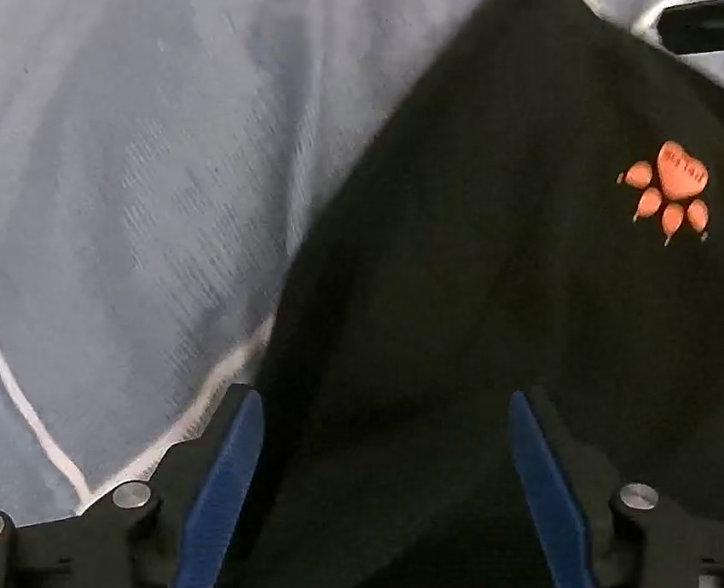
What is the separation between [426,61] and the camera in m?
0.196

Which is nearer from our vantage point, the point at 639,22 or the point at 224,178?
the point at 224,178

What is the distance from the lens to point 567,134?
18.8 centimetres

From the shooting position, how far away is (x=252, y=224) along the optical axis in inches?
7.09

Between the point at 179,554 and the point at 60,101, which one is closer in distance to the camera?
the point at 179,554

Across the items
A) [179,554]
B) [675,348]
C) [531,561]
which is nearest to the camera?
[179,554]

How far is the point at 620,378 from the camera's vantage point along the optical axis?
168mm

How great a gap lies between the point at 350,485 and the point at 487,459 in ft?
0.136

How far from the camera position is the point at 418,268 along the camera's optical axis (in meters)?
0.170

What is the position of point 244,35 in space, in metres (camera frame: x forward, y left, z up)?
(0.182, 0.047, 0.100)

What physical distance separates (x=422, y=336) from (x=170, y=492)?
3.90 inches

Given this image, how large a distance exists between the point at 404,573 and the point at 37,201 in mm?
188

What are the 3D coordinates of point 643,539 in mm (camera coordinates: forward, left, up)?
(64, -41, -37)

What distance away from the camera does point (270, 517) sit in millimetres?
154

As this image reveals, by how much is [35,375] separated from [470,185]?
0.583 ft

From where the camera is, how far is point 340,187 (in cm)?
18.2

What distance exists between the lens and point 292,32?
0.185m

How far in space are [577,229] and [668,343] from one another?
0.056 meters

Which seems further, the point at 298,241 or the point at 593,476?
the point at 298,241

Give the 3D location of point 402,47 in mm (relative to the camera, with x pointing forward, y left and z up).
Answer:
(197, -16, 100)

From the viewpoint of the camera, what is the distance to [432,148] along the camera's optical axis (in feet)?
0.593

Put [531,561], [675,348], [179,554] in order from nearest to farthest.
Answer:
[179,554]
[531,561]
[675,348]

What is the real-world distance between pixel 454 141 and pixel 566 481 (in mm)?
134
